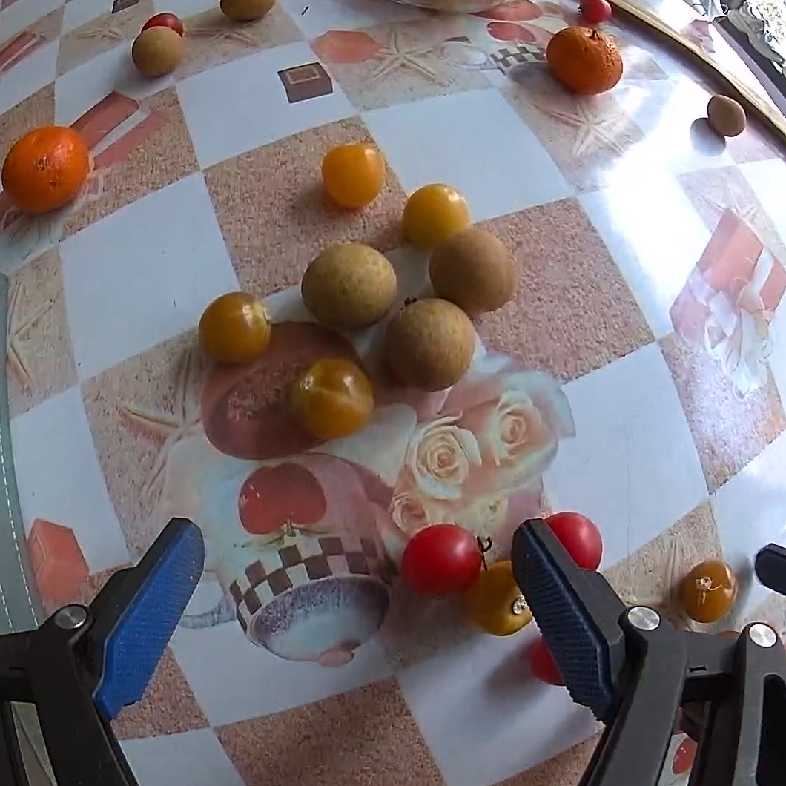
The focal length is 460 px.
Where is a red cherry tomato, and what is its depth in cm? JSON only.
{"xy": [440, 558], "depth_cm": 11.7}
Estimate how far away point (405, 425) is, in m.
0.139
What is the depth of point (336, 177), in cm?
13.8
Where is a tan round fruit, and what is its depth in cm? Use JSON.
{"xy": [428, 337], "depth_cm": 12.0}
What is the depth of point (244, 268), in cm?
14.8
